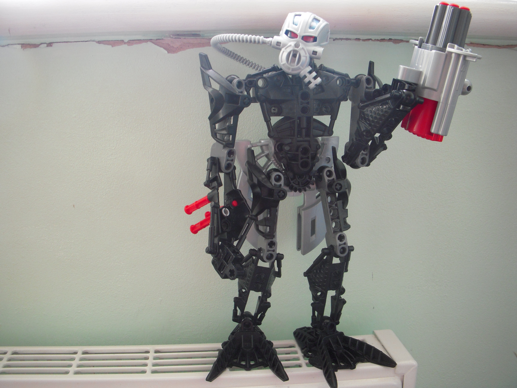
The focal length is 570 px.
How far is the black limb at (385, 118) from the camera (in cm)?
33.1
